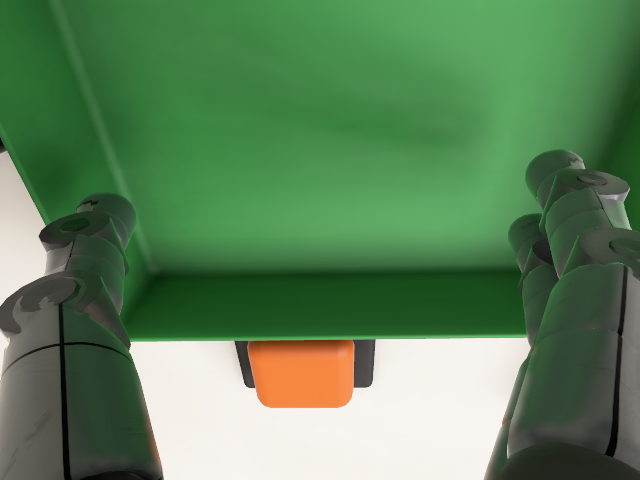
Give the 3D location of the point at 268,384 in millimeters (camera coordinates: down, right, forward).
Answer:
(82, -29, 209)

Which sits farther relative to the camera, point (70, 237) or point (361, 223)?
point (361, 223)

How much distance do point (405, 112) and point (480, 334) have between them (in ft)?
0.33

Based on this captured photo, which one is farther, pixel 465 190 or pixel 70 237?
pixel 465 190

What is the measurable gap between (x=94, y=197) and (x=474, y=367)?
0.24 metres

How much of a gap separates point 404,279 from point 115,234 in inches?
5.33

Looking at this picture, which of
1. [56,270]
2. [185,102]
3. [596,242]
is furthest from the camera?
[185,102]

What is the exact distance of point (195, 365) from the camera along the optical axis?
0.825 feet

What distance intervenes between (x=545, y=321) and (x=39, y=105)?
0.534ft

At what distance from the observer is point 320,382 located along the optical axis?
0.21 metres

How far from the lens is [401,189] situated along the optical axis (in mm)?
173

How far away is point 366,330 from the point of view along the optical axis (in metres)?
0.16

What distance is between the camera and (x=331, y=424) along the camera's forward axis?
0.944 feet

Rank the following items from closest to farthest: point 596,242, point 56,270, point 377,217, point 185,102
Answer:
1. point 596,242
2. point 56,270
3. point 185,102
4. point 377,217

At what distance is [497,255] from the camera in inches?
7.60

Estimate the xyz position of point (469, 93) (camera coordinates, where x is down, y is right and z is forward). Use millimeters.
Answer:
(-60, 61, 149)

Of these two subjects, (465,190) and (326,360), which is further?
(326,360)

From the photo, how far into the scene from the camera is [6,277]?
0.21 metres

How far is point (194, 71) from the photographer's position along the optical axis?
5.78 inches

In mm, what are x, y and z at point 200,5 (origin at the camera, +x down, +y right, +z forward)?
(-86, -44, 135)

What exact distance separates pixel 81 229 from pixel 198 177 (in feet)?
0.24

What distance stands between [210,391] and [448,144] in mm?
230

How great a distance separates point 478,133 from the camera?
15.8cm
